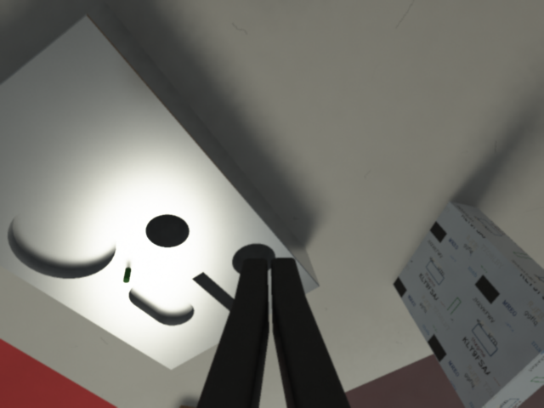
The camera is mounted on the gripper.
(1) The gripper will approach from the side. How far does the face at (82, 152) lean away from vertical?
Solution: 90°.
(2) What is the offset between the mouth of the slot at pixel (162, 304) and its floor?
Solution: 0.7cm.
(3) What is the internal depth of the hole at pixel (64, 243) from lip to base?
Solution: 0.7cm.
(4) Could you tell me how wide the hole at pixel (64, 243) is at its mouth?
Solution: 5.4cm.
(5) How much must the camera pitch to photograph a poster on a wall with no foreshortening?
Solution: 54°.
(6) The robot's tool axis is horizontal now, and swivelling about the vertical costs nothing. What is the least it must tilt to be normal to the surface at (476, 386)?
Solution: 0°.
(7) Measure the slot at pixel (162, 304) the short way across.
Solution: 2.7cm.
